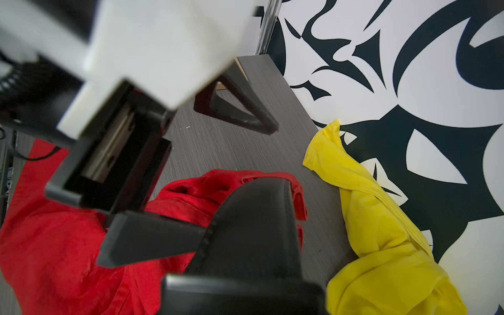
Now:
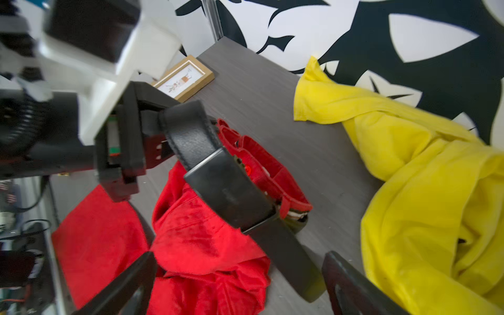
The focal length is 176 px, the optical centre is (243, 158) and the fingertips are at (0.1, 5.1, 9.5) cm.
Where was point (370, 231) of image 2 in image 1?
[331, 295]
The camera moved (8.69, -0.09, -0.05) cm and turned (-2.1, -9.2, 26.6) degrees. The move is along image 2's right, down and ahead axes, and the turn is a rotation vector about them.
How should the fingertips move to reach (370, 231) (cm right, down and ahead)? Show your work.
Same point in image 1: (331, 295)
Lens distortion: small
With the camera's turn undone = (331, 295) rotated by (2.1, 9.2, -26.6) degrees = (425, 236)
Shift in x = 425 - 370 = 55 px
Pixels from centre = 425 - 243 = 182 px
Depth = (focal length * move right - pixels from centre * move ahead) / shift = (176 * 8.69 - 182 * (-0.05)) / 55 = (1529.44 - (-9.1)) / 55 = 1538.54 / 55 = 28.0 cm
Right of the camera: about 20.2 cm
Down from the camera: about 10.8 cm
Offset = (right, down, depth) - fingertips = (20.2, 10.8, 28.0) - (0.1, 5.1, 9.5) = (20.1, 5.7, 18.5) cm
If I closed now, would that point be between the fingertips? no
